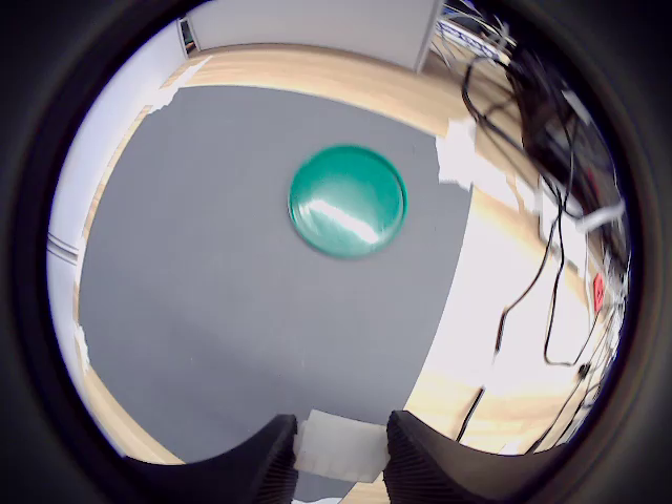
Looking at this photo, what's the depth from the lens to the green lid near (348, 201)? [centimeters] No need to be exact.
21
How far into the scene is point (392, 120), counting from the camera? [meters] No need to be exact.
0.23
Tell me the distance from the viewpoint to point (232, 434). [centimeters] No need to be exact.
18
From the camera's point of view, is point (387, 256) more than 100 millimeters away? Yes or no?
Yes.
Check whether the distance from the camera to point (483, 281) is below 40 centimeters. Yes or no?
Yes.
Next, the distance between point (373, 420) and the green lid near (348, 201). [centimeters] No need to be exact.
17
